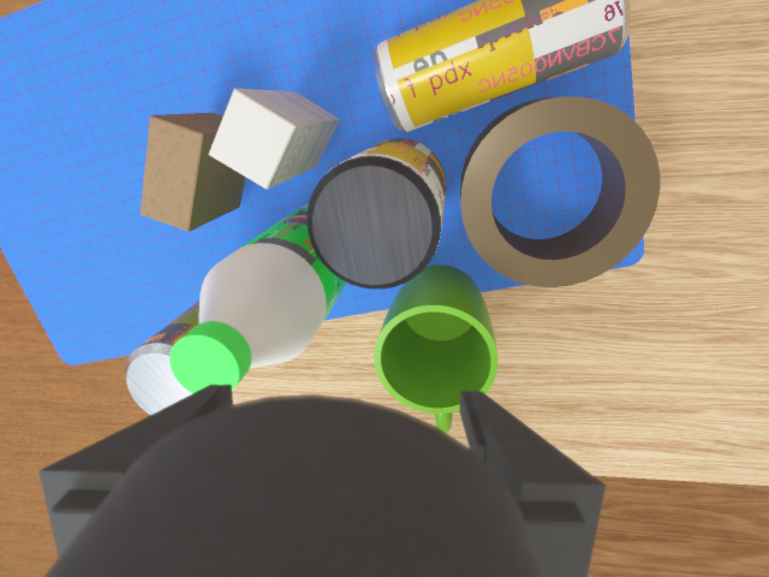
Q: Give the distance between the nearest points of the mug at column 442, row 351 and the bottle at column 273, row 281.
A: 3 cm.
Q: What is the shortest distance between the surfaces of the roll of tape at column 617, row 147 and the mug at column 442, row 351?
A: 2 cm.
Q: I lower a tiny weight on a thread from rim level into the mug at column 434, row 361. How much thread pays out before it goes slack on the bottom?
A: 8 cm.
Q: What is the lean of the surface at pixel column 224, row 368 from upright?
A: 90°.
